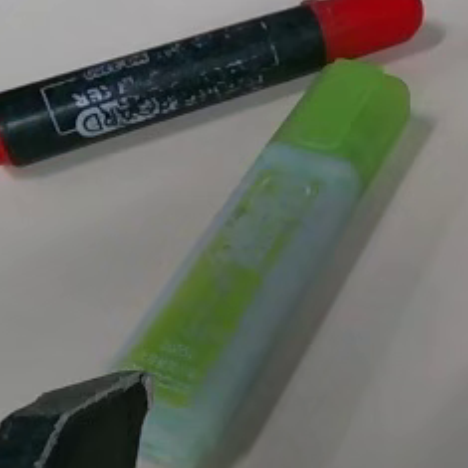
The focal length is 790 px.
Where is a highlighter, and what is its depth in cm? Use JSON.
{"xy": [212, 331], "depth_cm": 16.3}
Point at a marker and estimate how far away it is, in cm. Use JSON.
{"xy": [38, 122], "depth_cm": 19.8}
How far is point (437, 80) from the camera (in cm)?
22.5
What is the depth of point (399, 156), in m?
0.21
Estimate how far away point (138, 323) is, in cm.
18.2
